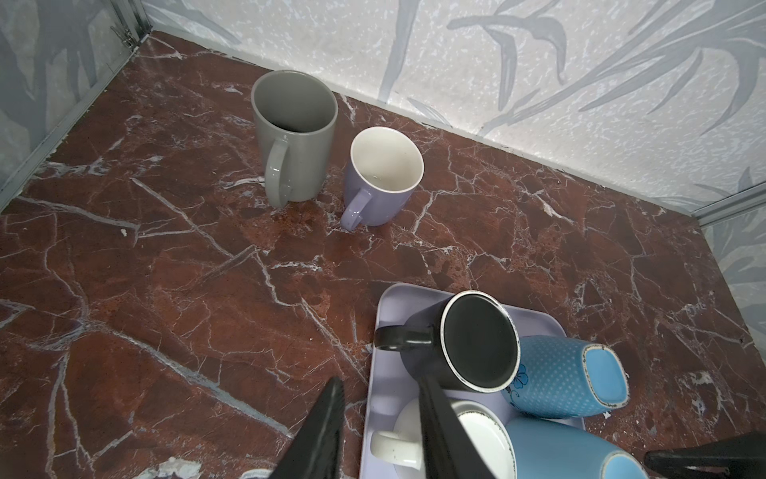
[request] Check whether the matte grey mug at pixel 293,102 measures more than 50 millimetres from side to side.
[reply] yes
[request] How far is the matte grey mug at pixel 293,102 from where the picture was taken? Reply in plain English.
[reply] Along the camera's viewing axis, the matte grey mug at pixel 293,102 is 297 millimetres out.
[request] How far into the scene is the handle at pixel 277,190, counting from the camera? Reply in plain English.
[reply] The camera sees the handle at pixel 277,190 at a depth of 257 millimetres.
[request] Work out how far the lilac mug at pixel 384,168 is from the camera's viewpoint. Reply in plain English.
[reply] Relative to the camera, the lilac mug at pixel 384,168 sits at a depth of 362 millimetres.
